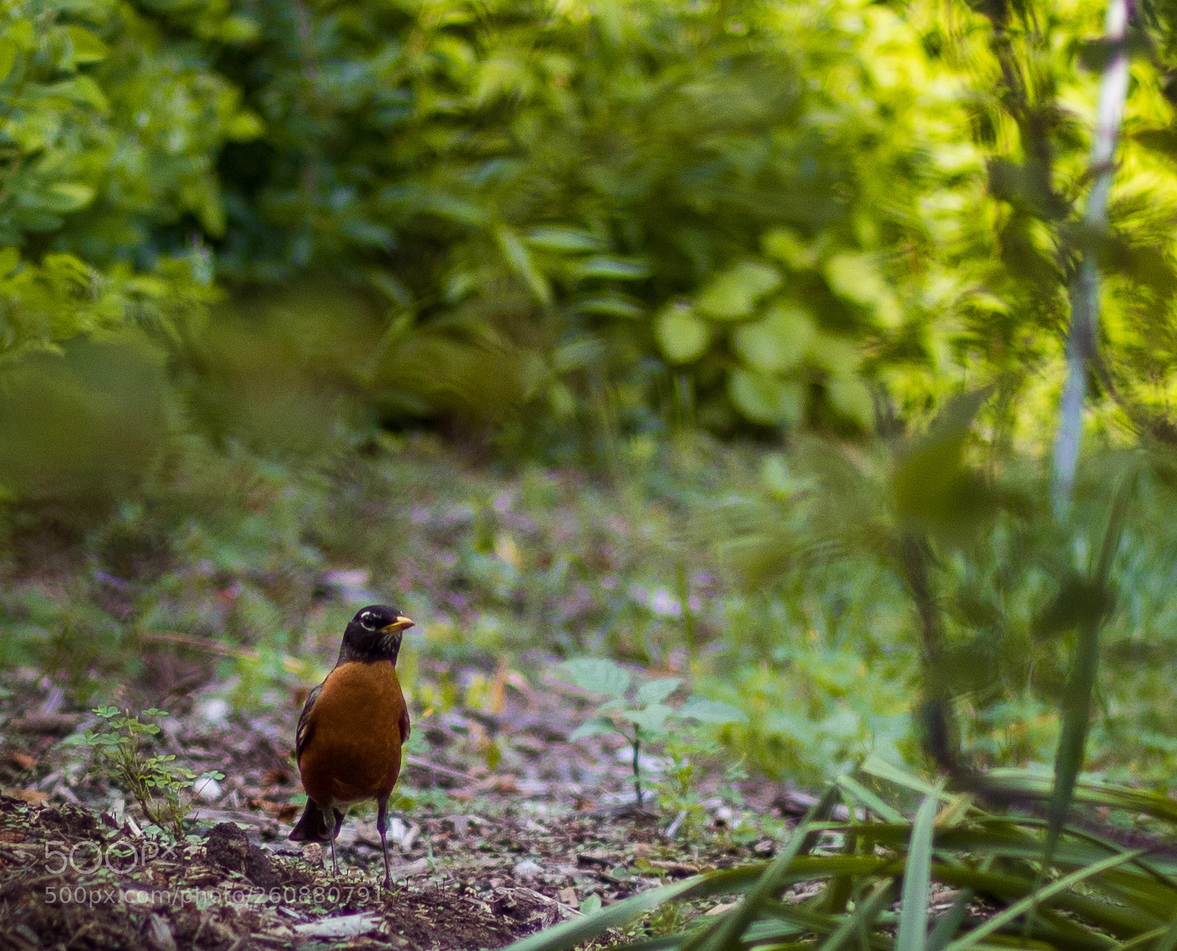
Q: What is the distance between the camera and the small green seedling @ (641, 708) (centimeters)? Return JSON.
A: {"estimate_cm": 127.7}
